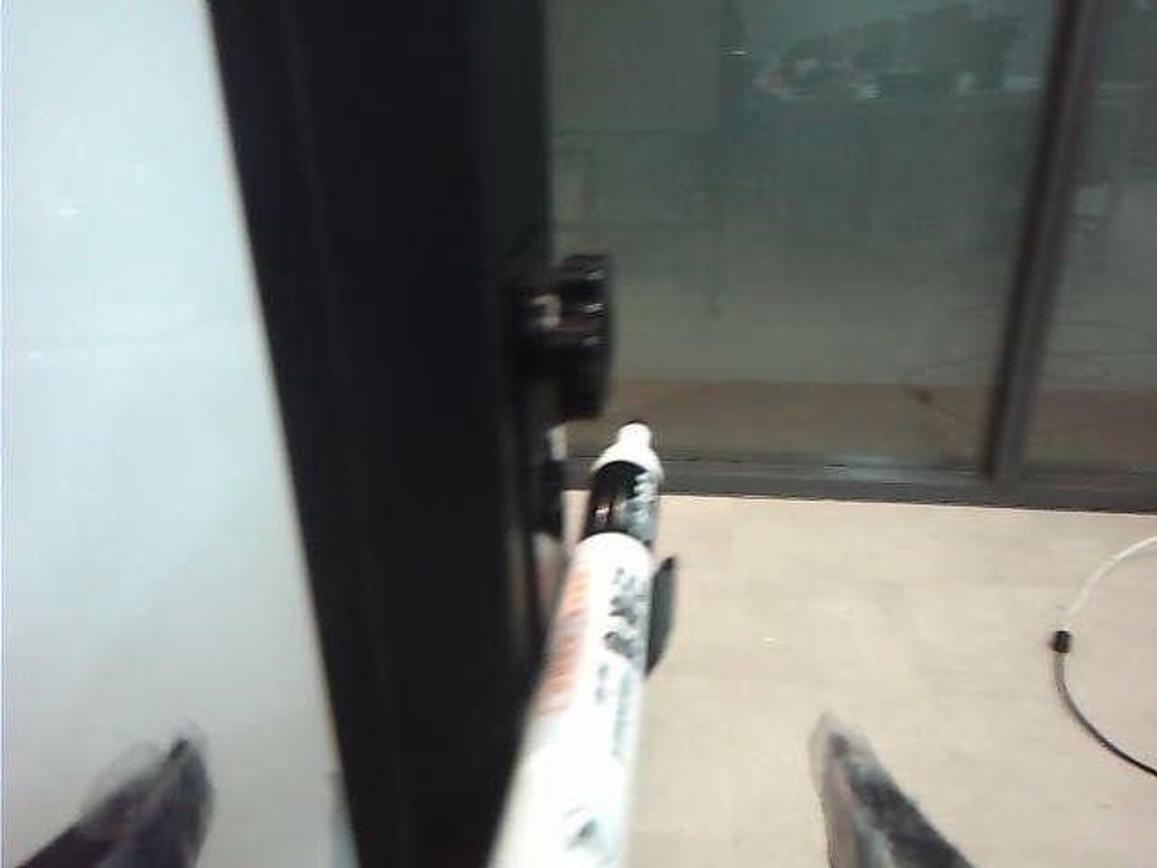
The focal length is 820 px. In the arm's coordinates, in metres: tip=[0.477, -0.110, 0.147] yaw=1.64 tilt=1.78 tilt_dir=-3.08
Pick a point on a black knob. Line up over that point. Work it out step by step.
Black knob: at (570, 333)
Going straight down, the gripper lands at: (514, 795)
Offset right in the image ≈ 0.006 m
Offset up in the image ≈ 0.021 m
Image right, in the arm's axes = (cos(yaw), sin(yaw)) = (cos(1.64), sin(1.64)) = (-0.069, 0.998)
Image up, in the arm's axes = (-sin(yaw), cos(yaw)) = (-0.998, -0.069)
Move = offset right · image right + offset up · image up = 0.006 · (-0.069, 0.998) + 0.021 · (-0.998, -0.069) = (-0.021, 0.005) m
Target = tip + move = (0.477, -0.110) + (-0.021, 0.005) = (0.456, -0.105) m
Length of the move = √((-0.021)² + 0.005²) = 0.022 m
Lined up before the move (within 0.02 m)? 0.022 ≥ 0.02, so no
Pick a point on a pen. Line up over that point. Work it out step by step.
Pen: at (597, 671)
Going straight down, the gripper lands at: (514, 795)
Offset right in the image ≈ 0.010 m
Offset up in the image ≈ 0.018 m
Image right, in the arm's axes = (cos(yaw), sin(yaw)) = (cos(1.64), sin(1.64)) = (-0.069, 0.998)
Image up, in the arm's axes = (-sin(yaw), cos(yaw)) = (-0.998, -0.069)
Move = offset right · image right + offset up · image up = 0.010 · (-0.069, 0.998) + 0.018 · (-0.998, -0.069) = (-0.019, 0.009) m
Target = tip + move = (0.477, -0.110) + (-0.019, 0.009) = (0.458, -0.101) m
Length of the move = √((-0.019)² + 0.009²) = 0.021 m
Lined up before the move (within 0.02 m)? 0.021 ≥ 0.02, so no
